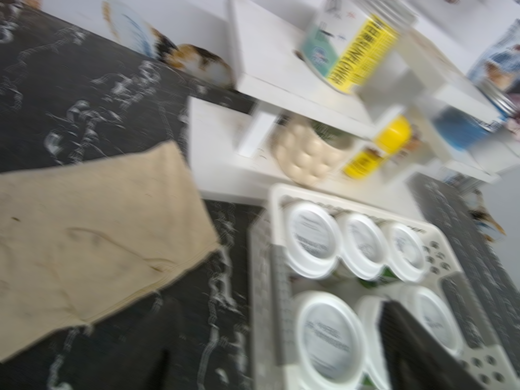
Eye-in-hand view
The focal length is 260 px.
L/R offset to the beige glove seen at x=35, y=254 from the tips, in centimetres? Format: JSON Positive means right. {"right_cm": -17.9}
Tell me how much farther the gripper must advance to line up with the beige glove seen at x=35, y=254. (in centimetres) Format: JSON {"estimate_cm": 8.1}
